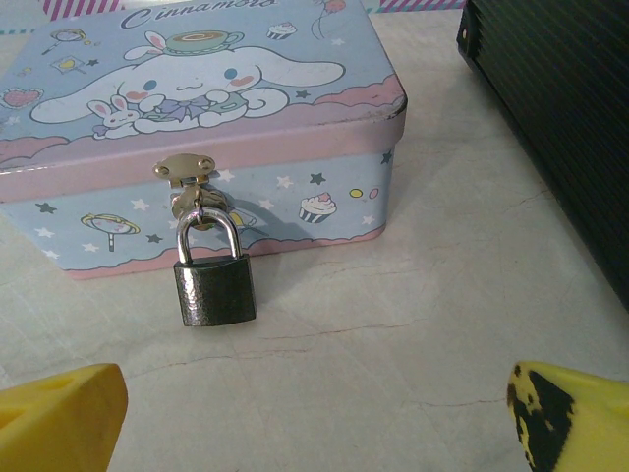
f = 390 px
Looking at the padlock at x=215, y=280 and the light blue cartoon tin at x=197, y=98, the one lying farther from the gripper's fingertips is the light blue cartoon tin.
In the frame, the black case at x=561, y=128 relative to the light blue cartoon tin at x=197, y=98 is on the right.
Sliding the padlock at x=215, y=280 over to the black case at x=561, y=128 would move it in the image in this vertical direction: up.
